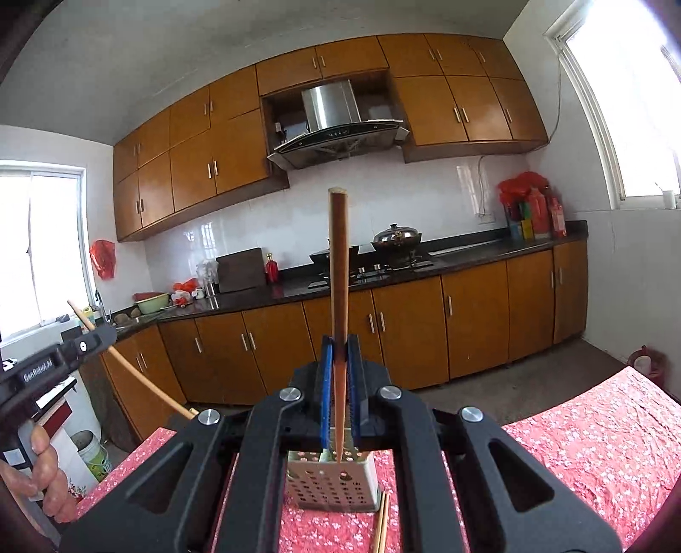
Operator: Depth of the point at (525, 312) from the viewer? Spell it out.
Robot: One hundred thirty-two centimetres.
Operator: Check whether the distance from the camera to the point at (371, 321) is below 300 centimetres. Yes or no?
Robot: Yes.
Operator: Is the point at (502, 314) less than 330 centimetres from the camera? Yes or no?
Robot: Yes.
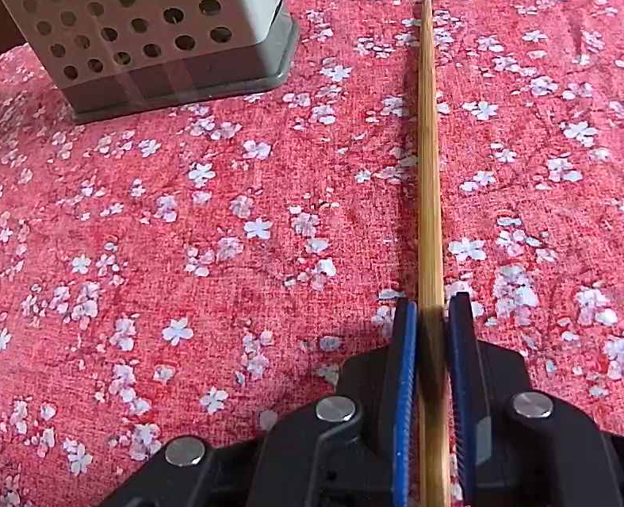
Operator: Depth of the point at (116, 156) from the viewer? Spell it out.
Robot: Twenty-two centimetres.
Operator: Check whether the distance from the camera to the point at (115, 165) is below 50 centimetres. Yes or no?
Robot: Yes.
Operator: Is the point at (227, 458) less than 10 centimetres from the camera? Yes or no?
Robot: Yes.
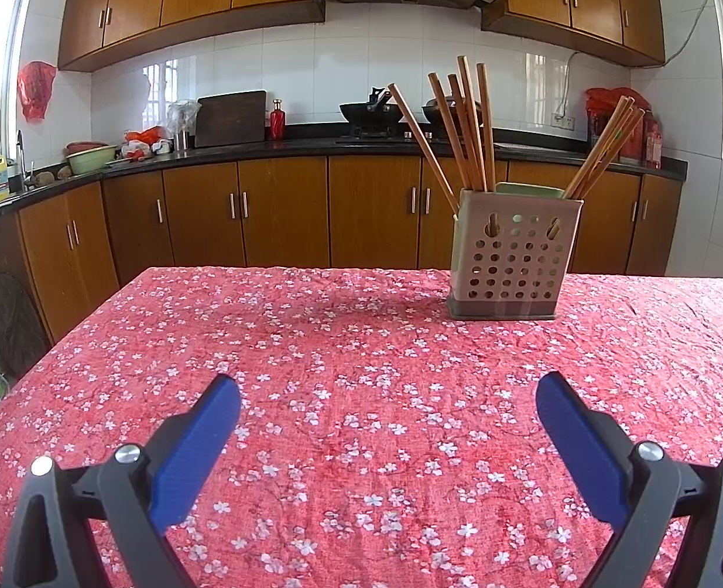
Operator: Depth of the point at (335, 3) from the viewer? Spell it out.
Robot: One hundred fifty-three centimetres.
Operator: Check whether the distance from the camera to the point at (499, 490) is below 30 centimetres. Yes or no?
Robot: Yes.
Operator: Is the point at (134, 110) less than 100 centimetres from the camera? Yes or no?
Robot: No.
